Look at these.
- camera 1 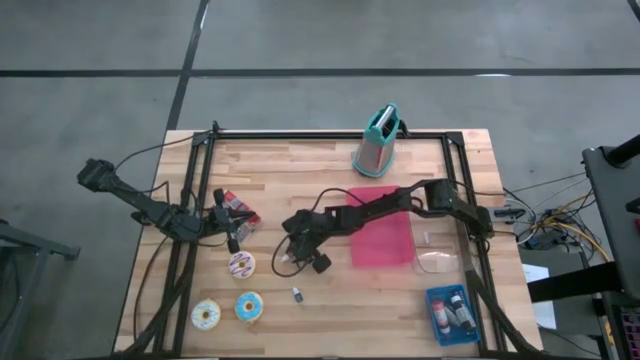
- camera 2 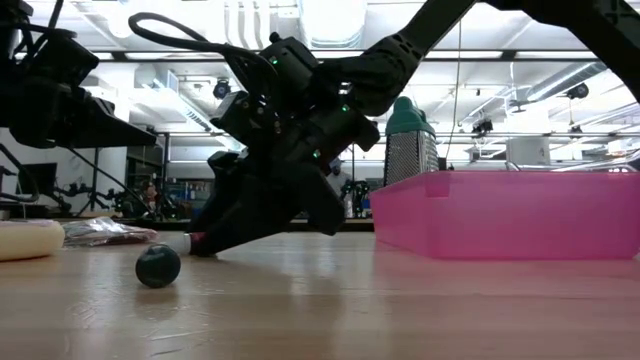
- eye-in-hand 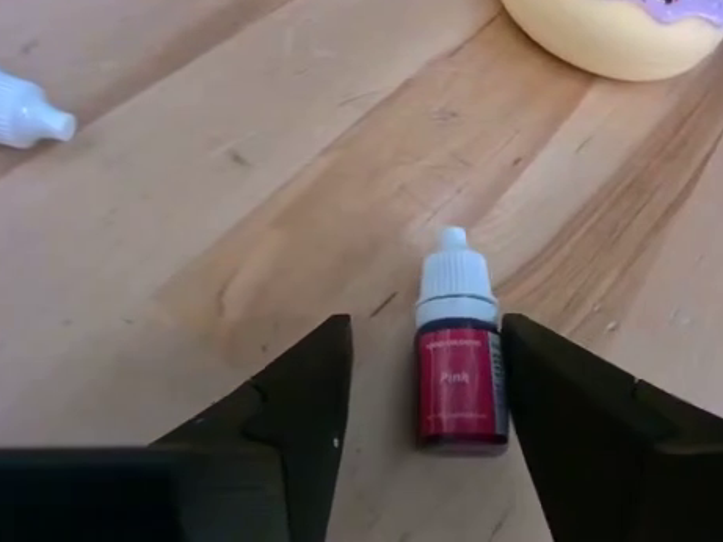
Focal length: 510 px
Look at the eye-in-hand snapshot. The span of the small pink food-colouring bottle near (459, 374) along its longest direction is 2 inches.
